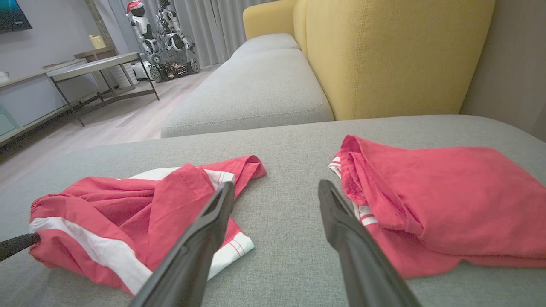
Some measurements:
Q: Find which of the point at (226, 157) and the yellow upholstered backrest at (384, 56) lies farther from the camera.
A: The yellow upholstered backrest at (384, 56)
Q: Find which of the point at (475, 61) and the point at (394, 234) lies farther from the camera.
A: The point at (475, 61)
Q: Find which of the point at (289, 142) and the point at (381, 67) lies farther from the camera.
A: The point at (381, 67)
